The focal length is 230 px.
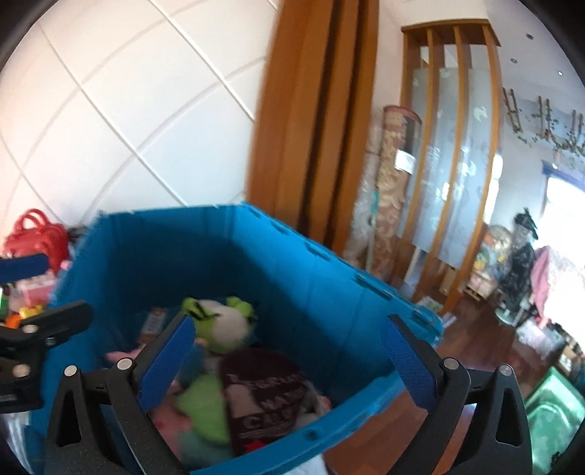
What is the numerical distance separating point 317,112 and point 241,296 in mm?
698

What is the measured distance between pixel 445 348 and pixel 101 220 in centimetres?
248.9

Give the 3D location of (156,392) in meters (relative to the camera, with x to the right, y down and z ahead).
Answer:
(-0.049, 0.054, 0.061)

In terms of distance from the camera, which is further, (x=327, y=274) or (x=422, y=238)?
(x=422, y=238)

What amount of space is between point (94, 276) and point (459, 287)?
52.36 inches

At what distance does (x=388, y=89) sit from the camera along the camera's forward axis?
0.922 m

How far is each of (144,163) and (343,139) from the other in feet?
2.512

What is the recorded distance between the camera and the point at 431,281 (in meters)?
1.093

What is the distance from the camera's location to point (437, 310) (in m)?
1.005

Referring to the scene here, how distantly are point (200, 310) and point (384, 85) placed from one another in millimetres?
1313

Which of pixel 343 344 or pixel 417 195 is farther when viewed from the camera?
pixel 417 195

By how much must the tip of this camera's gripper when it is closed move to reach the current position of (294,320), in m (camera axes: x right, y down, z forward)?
(0.011, 0.094, 0.270)

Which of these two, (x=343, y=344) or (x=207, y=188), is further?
(x=207, y=188)

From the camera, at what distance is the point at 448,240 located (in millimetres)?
953

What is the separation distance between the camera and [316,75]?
623mm

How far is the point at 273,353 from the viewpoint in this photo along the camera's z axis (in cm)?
34.9

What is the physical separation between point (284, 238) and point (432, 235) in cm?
100.4

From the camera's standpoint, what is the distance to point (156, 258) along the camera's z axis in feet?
1.635

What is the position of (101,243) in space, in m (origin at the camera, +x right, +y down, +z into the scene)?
(-0.367, -0.012, 0.333)

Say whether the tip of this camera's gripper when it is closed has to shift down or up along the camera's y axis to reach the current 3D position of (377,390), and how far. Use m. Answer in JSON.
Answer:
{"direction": "down", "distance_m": 0.070}

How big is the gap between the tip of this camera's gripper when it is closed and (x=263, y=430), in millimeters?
179

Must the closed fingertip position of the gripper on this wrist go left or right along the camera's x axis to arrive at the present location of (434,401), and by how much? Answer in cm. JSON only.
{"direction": "right", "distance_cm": 4.9}

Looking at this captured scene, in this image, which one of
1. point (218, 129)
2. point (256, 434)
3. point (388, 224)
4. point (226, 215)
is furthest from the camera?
point (388, 224)

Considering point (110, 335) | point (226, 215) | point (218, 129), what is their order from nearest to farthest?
point (110, 335) < point (226, 215) < point (218, 129)

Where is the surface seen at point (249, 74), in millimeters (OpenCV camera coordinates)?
(-143, -658, 652)

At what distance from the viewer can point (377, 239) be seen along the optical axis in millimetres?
1028

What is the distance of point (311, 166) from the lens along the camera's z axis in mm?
814
